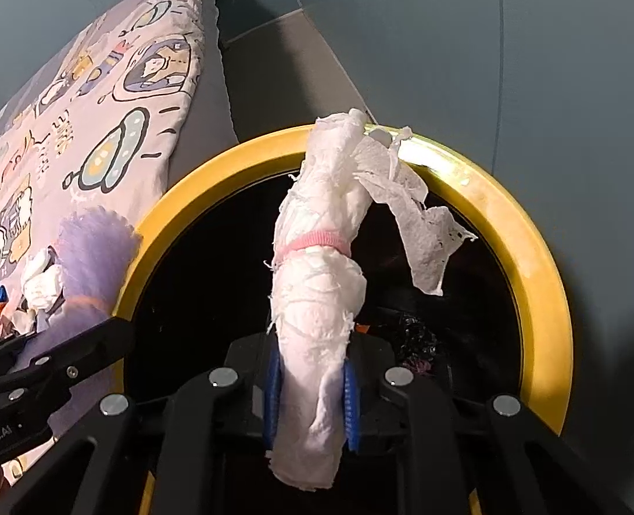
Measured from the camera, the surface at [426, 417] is 6.9 centimeters away.
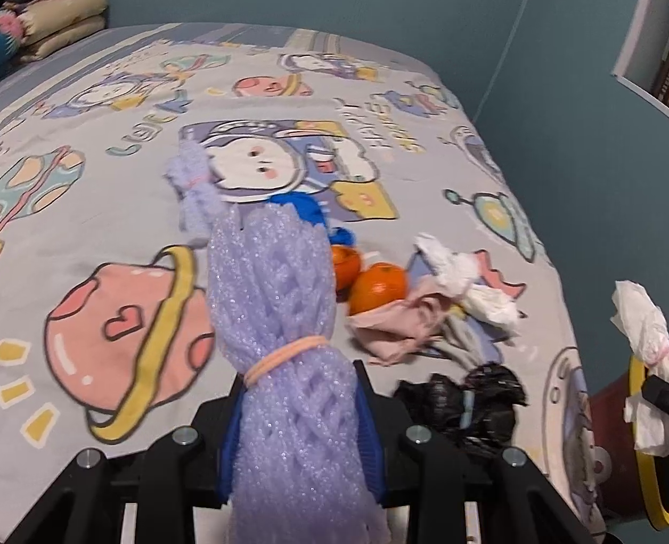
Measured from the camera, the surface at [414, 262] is 34.2 centimeters away.
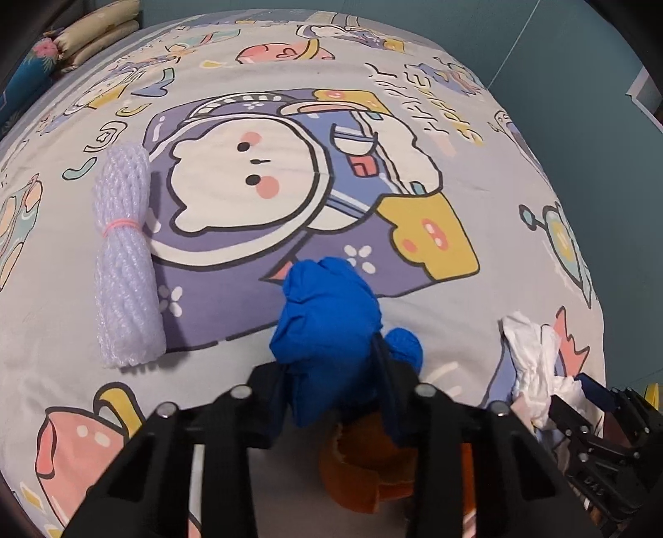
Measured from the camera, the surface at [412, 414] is 6.8 centimeters away.
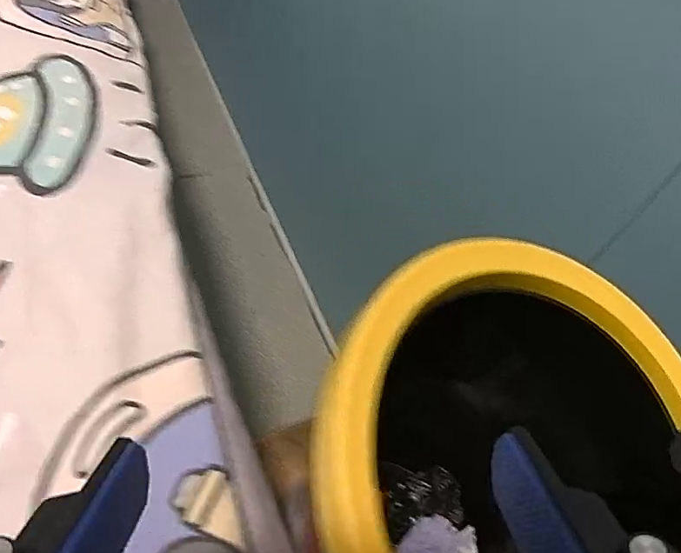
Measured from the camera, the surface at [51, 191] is 29.3 centimeters away.
